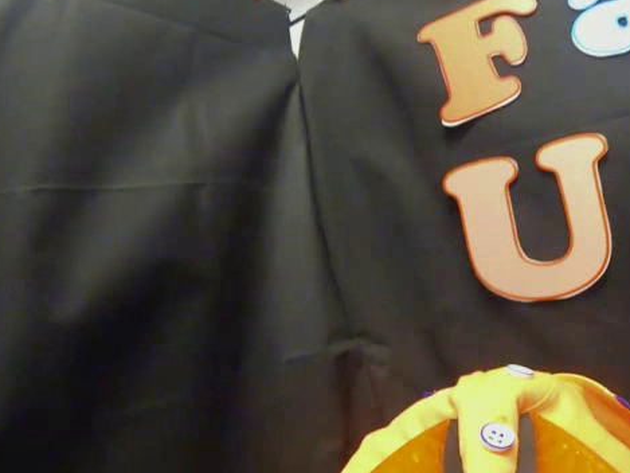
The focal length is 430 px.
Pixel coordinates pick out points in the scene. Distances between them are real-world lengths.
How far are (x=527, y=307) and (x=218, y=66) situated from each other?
31.99 inches

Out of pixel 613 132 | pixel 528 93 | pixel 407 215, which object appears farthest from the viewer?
pixel 407 215

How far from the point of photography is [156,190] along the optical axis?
2.127 feet

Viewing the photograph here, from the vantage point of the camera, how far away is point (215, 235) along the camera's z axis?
28.42 inches

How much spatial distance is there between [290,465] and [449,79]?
920mm

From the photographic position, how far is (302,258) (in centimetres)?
87.0

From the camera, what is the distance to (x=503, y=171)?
0.73 m

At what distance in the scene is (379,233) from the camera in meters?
0.89

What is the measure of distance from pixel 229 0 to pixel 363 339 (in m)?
0.91

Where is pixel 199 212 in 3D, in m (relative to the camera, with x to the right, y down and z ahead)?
(-0.198, -0.042, 0.704)

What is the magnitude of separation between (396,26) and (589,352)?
0.92m

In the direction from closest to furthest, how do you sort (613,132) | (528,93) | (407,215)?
(613,132) → (528,93) → (407,215)

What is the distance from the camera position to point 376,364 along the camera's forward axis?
87.9 centimetres

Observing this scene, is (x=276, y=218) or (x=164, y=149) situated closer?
(x=164, y=149)

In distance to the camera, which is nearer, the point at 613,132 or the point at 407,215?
the point at 613,132

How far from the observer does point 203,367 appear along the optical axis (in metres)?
0.66

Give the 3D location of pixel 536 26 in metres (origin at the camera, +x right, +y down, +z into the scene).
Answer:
(0.392, -0.486, 0.675)

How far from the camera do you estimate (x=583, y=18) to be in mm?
607

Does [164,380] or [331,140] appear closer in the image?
[164,380]

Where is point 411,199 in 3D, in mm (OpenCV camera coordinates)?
(194, -85, 855)

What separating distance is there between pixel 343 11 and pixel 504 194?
734 mm

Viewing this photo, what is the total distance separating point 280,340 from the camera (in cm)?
78.6

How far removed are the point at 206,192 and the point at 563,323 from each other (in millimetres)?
682
